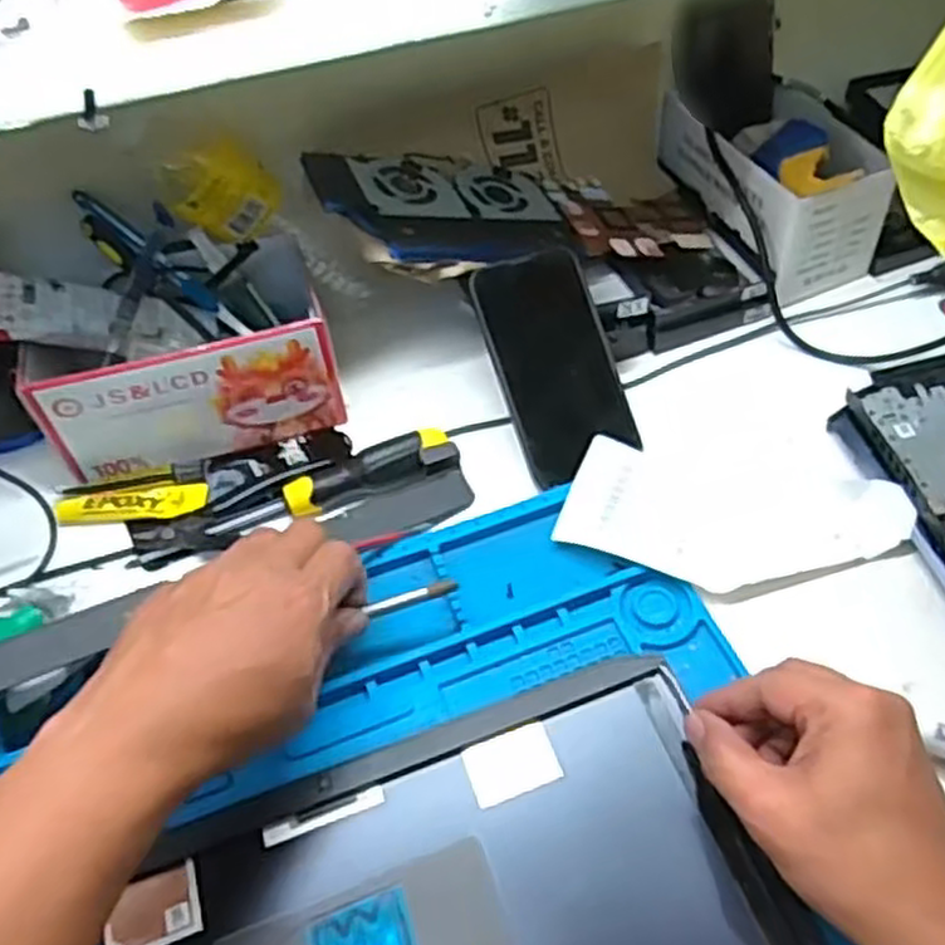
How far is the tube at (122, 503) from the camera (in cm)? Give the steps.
Edges: (54, 509), (208, 498)
Real span across the view: about 9.7 cm
Span in the image = sqrt((208 - 54)^2 + (509 - 498)^2) = 154 px
Focal length: about 890 px
Depth = focal length * real span / span in the image = 890 * 9.7 / 154 = 56.1 cm
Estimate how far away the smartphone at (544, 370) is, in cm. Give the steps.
Edges: (498, 263), (571, 481)
Real span across the view: about 14.7 cm
Span in the image = sqrt((571 - 498)^2 + (481 - 263)^2) = 230 px
Depth = focal length * real span / span in the image = 890 * 14.7 / 230 = 56.9 cm
